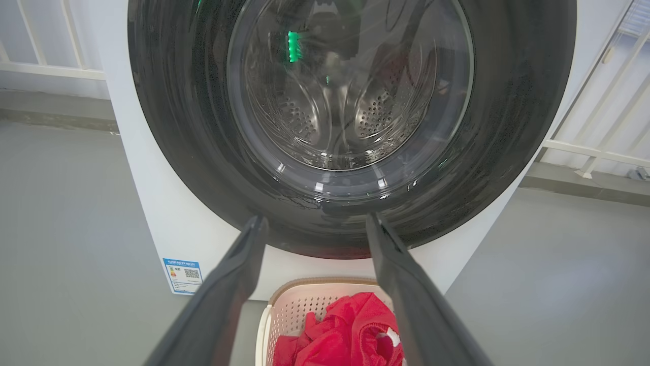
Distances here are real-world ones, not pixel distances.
The Euclidean distance from the spot at x=103, y=323 to the spot at x=430, y=228 measures 59.9 cm.
The Euclidean distance from the spot at x=86, y=168 to the spot at x=486, y=110 measures 105.4 cm.
The Euclidean distance from the spot at x=83, y=155 to the spot at x=307, y=14 measures 97.5 cm.
The depth of the spot at x=83, y=155 is 81.3 cm.
